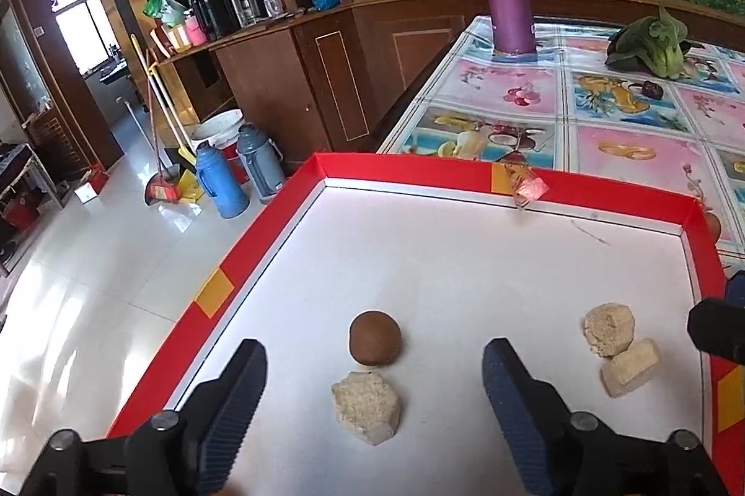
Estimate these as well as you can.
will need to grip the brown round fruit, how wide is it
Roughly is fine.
2cm wide.
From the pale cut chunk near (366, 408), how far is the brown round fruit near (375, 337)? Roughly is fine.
About 3cm.
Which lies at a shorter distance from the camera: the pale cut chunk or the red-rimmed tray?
the pale cut chunk
